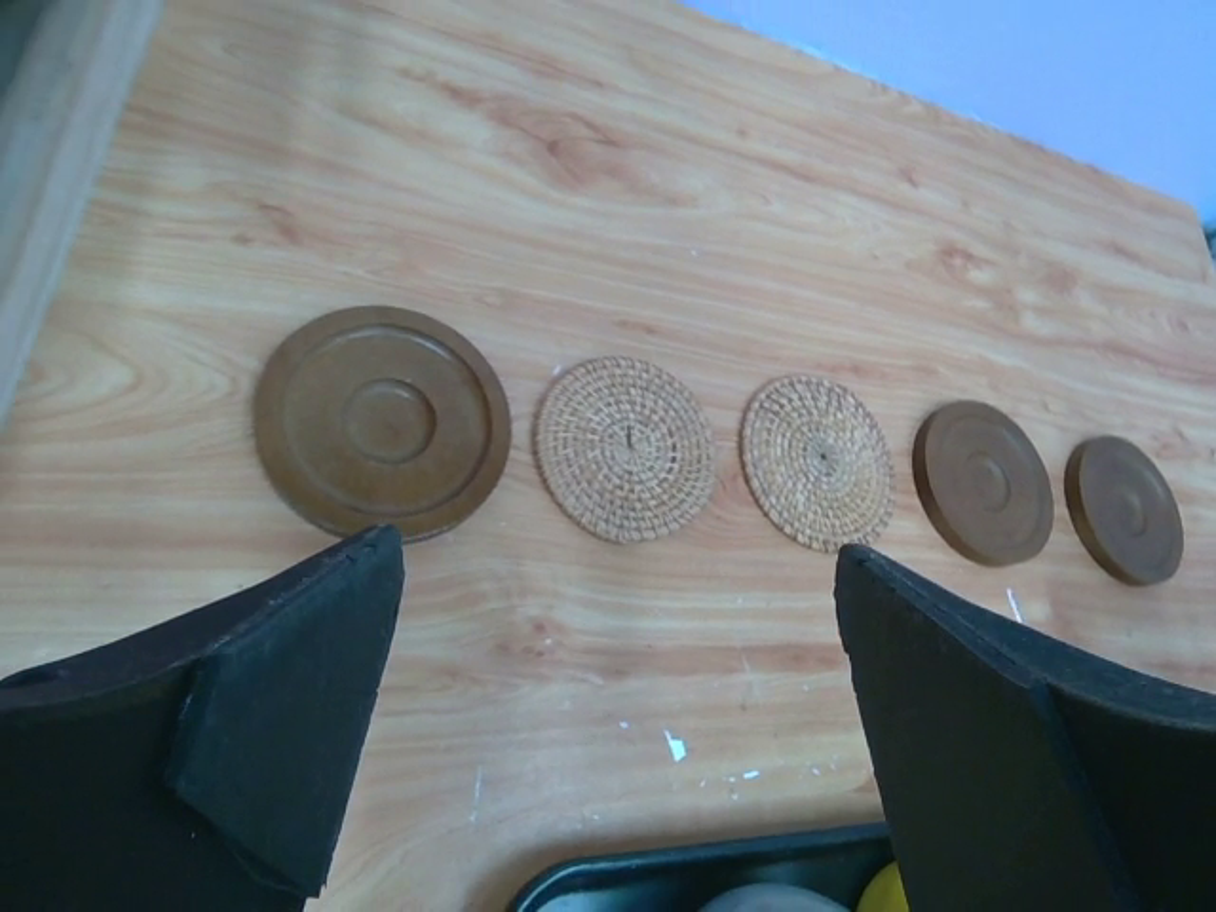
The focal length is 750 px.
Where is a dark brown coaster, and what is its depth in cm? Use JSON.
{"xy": [382, 417], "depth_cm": 32.8}
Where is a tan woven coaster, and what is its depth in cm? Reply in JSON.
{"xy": [622, 428], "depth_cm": 37.7}
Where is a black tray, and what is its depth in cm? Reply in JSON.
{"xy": [833, 863], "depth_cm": 34.0}
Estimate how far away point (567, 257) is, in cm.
40.2
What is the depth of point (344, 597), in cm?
11.9
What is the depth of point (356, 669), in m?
0.124
